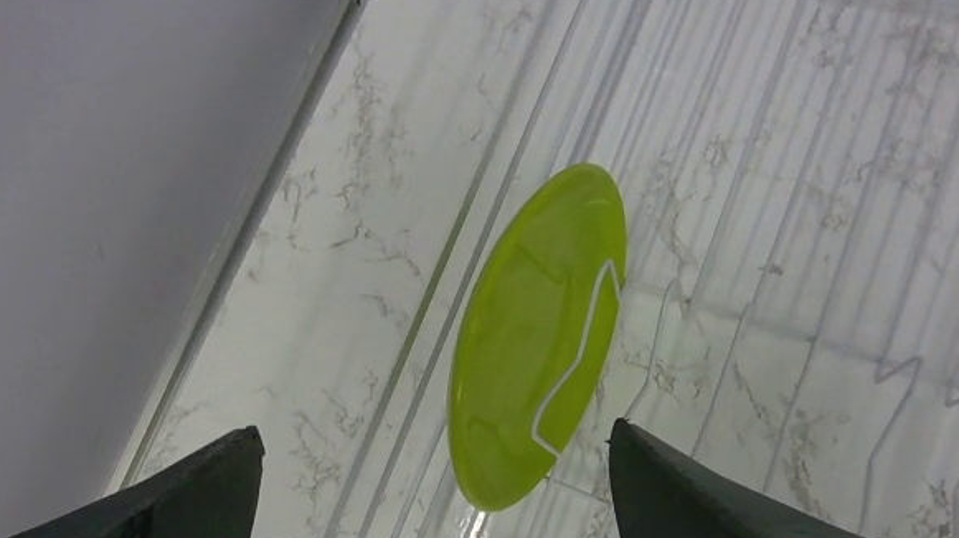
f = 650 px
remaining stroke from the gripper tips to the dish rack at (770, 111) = 25 cm.
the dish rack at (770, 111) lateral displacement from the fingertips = Right: 18 cm.
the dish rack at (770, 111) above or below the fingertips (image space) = Above.
